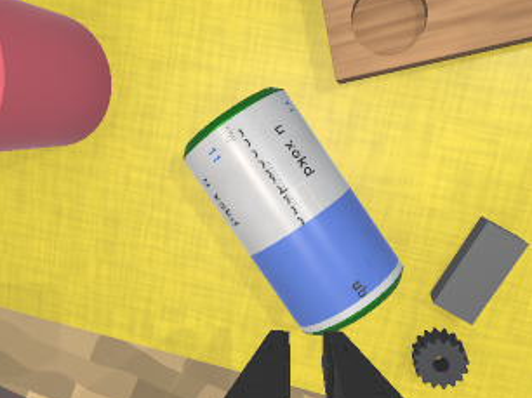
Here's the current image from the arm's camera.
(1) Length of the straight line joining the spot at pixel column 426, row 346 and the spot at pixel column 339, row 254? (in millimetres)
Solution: 94 mm
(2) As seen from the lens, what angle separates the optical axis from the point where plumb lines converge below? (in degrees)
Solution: 15 degrees
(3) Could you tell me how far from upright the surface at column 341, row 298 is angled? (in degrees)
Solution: 85 degrees
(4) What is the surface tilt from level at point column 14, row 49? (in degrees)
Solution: 90 degrees
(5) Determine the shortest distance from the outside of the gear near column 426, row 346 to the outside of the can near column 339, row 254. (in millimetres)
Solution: 46 mm
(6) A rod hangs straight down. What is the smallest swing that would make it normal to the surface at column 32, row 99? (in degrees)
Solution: 90 degrees
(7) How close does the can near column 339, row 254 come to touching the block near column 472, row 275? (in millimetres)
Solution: 28 mm
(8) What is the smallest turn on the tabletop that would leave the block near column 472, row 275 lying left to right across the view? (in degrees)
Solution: 62 degrees
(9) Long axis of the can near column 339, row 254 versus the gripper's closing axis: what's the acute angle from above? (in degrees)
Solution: 54 degrees
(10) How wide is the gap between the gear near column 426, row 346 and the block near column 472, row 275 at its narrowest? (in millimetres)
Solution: 14 mm
